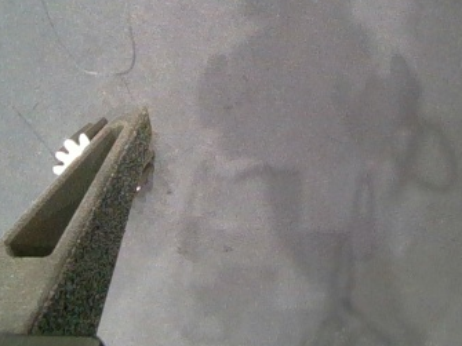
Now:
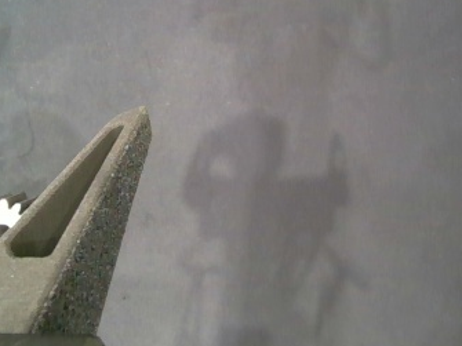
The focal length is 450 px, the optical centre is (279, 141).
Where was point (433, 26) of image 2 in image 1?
out of view
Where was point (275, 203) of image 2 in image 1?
[424, 174]
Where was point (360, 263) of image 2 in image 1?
out of view
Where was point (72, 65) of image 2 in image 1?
out of view
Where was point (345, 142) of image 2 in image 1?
out of view
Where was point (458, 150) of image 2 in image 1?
out of view
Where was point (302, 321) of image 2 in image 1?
[422, 304]
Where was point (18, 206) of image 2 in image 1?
hidden
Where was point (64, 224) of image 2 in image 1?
on the gripper
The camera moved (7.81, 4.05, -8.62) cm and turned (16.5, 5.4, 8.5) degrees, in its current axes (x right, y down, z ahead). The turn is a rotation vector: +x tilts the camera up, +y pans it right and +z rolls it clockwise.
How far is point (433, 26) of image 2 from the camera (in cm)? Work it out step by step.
In image 1: out of view, so can't triangulate
Depth ~ 36.7 cm
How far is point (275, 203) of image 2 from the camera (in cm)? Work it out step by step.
In image 1: (424, 174)
Lens distortion: small
With the camera's turn undone = (424, 174) rotated by (-16.5, -5.4, -8.5) degrees = (398, 288)
Parallax in x = 398 - 275 = 123 px
Pixels from centre = 398 - 279 = 119 px
Depth = (focal length * move right - pixels from centre * move ahead) / parallax = (450 * 7.81 - 119 * (-8.62)) / 123 = (3514.5 - (-1025.78)) / 123 = 4540.28 / 123 = 36.9 cm
